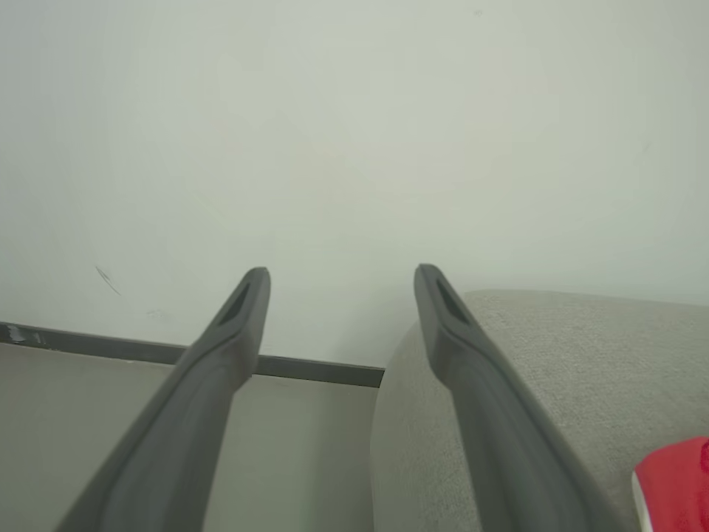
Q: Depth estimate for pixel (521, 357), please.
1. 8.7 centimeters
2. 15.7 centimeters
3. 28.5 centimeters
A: 3
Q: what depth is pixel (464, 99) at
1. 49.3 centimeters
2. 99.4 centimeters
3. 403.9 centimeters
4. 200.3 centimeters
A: 1
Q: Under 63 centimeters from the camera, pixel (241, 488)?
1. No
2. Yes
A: 2
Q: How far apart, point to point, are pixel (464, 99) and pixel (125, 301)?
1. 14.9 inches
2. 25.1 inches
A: 2
